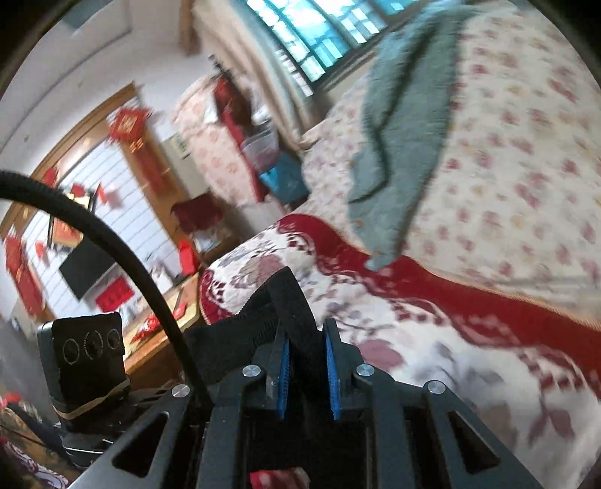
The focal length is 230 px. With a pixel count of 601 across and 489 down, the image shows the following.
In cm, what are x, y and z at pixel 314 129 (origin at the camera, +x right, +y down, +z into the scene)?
(5.5, -62.6, 92.0)

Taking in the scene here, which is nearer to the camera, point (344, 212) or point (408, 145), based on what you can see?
point (408, 145)

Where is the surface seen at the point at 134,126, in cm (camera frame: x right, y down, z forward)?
(-153.7, -129.1, 141.5)

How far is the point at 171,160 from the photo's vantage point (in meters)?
1.705

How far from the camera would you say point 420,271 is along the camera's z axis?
45.9 cm

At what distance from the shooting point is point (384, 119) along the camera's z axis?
45.8 cm

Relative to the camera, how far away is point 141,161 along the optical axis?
153.6 cm

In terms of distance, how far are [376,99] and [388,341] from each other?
53.4cm

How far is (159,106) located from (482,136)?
7.994ft

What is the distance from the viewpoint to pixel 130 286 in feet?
5.754

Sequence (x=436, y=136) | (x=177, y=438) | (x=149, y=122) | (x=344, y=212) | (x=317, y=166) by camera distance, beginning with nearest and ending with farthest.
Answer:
(x=177, y=438)
(x=436, y=136)
(x=344, y=212)
(x=317, y=166)
(x=149, y=122)

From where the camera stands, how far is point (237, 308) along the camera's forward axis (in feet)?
2.210

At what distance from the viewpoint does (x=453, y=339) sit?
0.272m

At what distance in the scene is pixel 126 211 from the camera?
158.9cm

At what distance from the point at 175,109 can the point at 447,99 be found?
1.970 metres

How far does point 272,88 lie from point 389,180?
84.6 cm

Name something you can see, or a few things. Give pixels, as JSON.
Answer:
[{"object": "black cable", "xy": [113, 241]}, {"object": "pants", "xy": [291, 312]}]

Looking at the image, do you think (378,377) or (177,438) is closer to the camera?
(177,438)
